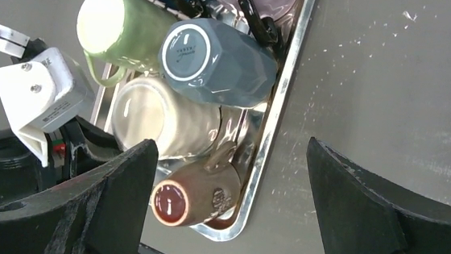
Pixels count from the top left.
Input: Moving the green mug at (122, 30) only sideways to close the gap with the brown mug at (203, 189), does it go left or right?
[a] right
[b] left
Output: a
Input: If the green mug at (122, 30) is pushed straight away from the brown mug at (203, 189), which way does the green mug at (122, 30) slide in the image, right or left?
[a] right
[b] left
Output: b
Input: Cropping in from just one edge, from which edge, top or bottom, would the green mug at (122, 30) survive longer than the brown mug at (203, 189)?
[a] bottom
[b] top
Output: a
